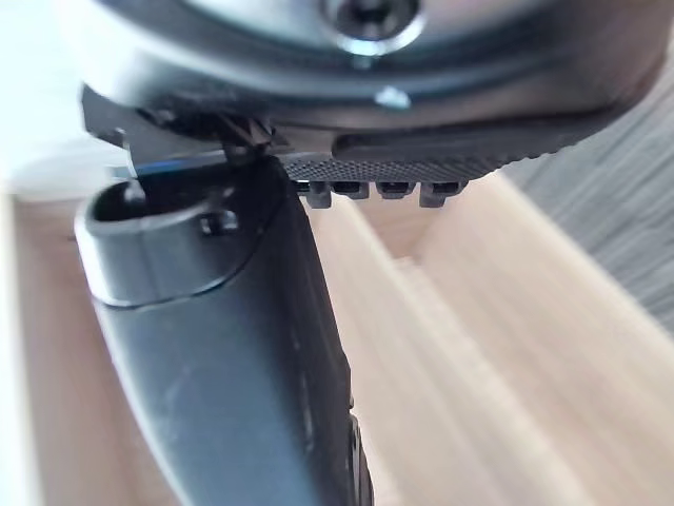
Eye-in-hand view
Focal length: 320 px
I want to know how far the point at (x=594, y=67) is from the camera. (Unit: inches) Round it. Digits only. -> 2
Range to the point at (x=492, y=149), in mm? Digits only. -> 64
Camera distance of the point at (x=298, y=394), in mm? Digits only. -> 62
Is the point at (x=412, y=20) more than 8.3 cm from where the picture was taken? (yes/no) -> no
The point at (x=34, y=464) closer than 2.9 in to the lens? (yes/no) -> no
